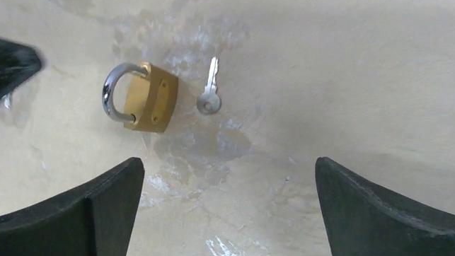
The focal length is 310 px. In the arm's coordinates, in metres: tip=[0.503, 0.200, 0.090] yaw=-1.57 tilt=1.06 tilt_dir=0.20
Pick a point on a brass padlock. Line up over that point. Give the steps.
Brass padlock: pixel (152, 93)
Going straight down, the gripper lands at: (266, 166)
Gap right in the picture ~ -0.072 m
Gap up in the picture ~ 0.051 m
Picture right, in the arm's axes = (cos(yaw), sin(yaw)) = (cos(-1.57), sin(-1.57)) = (0.001, -1.000)
Picture up, in the arm's axes = (-sin(yaw), cos(yaw)) = (1.000, 0.001)
Move = gap right * picture right + gap up * picture up = -0.072 * (0.001, -1.000) + 0.051 * (1.000, 0.001) = (0.051, 0.072) m
Goal = tip + move = (0.503, 0.200) + (0.051, 0.072) = (0.554, 0.272) m
Distance to move = sqrt(0.051**2 + 0.072**2) = 0.088 m
Lined up to begin with (within 0.02 m)? 0.088 >= 0.02, so no
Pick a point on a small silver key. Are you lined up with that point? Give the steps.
Small silver key: pixel (208, 99)
Going straight down, the gripper lands at: (266, 166)
Gap right in the picture ~ -0.044 m
Gap up in the picture ~ 0.052 m
Picture right, in the arm's axes = (cos(yaw), sin(yaw)) = (cos(-1.57), sin(-1.57)) = (0.001, -1.000)
Picture up, in the arm's axes = (-sin(yaw), cos(yaw)) = (1.000, 0.001)
Move = gap right * picture right + gap up * picture up = -0.044 * (0.001, -1.000) + 0.052 * (1.000, 0.001) = (0.052, 0.044) m
Goal = tip + move = (0.503, 0.200) + (0.052, 0.044) = (0.555, 0.244) m
Distance to move = sqrt(0.052**2 + 0.044**2) = 0.068 m
Lined up (within 0.02 m)? 0.068 >= 0.02, so no
